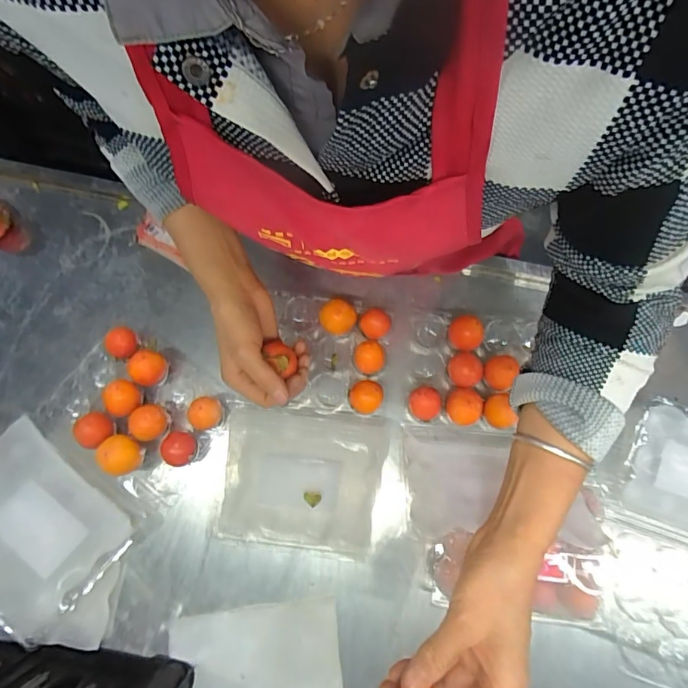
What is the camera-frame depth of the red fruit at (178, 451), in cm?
55.2
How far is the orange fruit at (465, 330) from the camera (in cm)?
59.0
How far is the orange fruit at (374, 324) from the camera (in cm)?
59.8
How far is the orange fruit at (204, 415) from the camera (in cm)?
55.8
